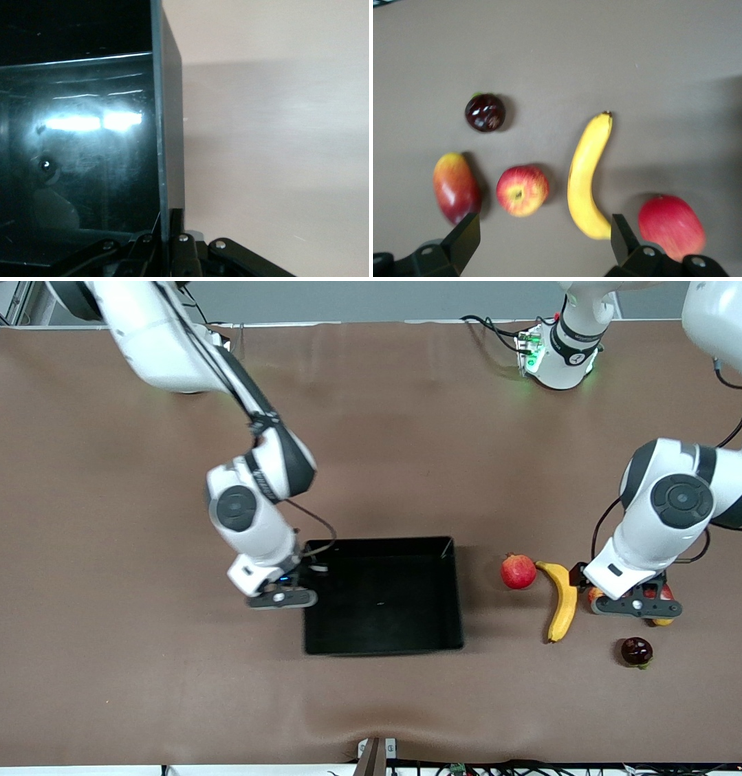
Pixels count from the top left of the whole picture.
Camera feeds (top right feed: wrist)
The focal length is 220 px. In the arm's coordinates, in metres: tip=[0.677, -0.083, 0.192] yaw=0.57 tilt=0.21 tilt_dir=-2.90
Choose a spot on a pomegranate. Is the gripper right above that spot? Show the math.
Pomegranate: pixel (672, 224)
Spot straight below the gripper: (573, 182)
Offset right in the picture ≈ 0.121 m
Offset up in the picture ≈ -0.043 m
Picture right, in the arm's axes = (cos(yaw), sin(yaw)) = (cos(0.57), sin(0.57)) = (0.842, 0.540)
Picture up, in the arm's axes = (-sin(yaw), cos(yaw)) = (-0.540, 0.842)
Move = offset right × picture right + offset up × picture up = 0.121 × (0.842, 0.540) + (-0.043) × (-0.540, 0.842) = (0.125, 0.029) m
Goal = tip + move = (0.677, -0.083) + (0.125, 0.029) = (0.802, -0.054) m
Length of the move = √(0.125² + 0.029²) = 0.128 m
Lined up (within 0.02 m)? 0.128 ≥ 0.02, so no
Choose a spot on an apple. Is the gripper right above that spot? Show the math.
Apple: pixel (522, 191)
Spot straight below the gripper: (573, 182)
Offset right in the picture ≈ -0.069 m
Offset up in the picture ≈ -0.009 m
Picture right, in the arm's axes = (cos(yaw), sin(yaw)) = (cos(0.57), sin(0.57)) = (0.842, 0.540)
Picture up, in the arm's axes = (-sin(yaw), cos(yaw)) = (-0.540, 0.842)
Move = offset right × picture right + offset up × picture up = -0.069 × (0.842, 0.540) + (-0.009) × (-0.540, 0.842) = (-0.053, -0.045) m
Goal = tip + move = (0.677, -0.083) + (-0.053, -0.045) = (0.624, -0.128) m
Length of the move = √((-0.053)² + (-0.045)²) = 0.070 m
Lined up (within 0.02 m)? 0.070 ≥ 0.02, so no
